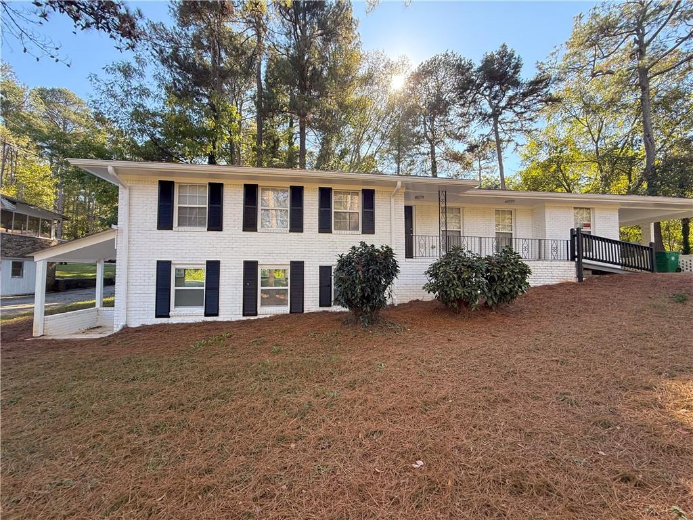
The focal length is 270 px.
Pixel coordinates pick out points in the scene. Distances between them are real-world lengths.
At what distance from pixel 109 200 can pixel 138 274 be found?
8.10m

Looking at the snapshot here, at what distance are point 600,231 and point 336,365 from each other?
476 inches

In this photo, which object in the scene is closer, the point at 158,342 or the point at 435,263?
the point at 158,342

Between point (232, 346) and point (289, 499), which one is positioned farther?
point (232, 346)

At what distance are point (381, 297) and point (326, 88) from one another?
12326 millimetres

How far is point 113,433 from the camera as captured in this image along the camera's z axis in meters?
2.83

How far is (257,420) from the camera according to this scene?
2955mm

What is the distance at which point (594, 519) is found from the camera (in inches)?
72.1

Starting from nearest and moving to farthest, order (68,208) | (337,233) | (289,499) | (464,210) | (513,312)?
(289,499) → (513,312) → (337,233) → (464,210) → (68,208)

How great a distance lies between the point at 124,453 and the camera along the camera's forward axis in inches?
101

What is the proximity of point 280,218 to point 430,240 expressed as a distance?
5.43 meters

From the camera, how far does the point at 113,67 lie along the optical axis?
12.2 metres

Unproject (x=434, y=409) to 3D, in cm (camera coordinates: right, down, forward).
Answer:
(97, 165, 302)

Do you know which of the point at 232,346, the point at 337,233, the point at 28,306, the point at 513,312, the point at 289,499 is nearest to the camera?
the point at 289,499

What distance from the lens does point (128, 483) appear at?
2.19 metres

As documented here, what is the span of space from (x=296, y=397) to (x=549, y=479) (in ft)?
8.30

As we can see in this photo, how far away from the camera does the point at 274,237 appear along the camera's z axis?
25.6ft

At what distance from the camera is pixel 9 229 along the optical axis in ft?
58.3

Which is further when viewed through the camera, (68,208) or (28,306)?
(68,208)

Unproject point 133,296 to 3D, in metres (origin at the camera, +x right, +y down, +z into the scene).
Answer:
(-5.56, 0.96, 7.16)

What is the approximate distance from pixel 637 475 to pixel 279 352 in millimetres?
4463

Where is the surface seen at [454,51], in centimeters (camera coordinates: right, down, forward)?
(656, -1269, 1667)

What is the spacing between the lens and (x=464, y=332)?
5.56 meters
